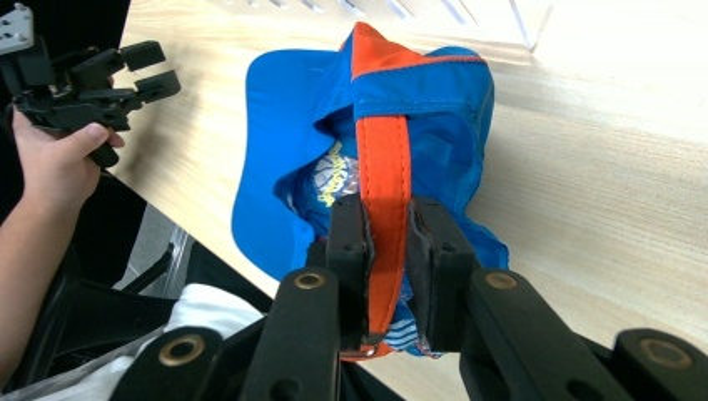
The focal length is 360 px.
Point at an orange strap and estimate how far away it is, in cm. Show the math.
Location: (381, 131)
Endpoints: (381, 118), (394, 306)
Apparent size = √((394 - 381)² + (306 - 118)²) = 188 px
Physical size ≈ 6.2 cm
Depth = focal length × physical size / apparent size = 360 × 6.2 / 188 = 11.9 cm
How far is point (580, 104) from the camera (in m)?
0.185
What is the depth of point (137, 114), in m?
0.454
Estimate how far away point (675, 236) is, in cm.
16.1
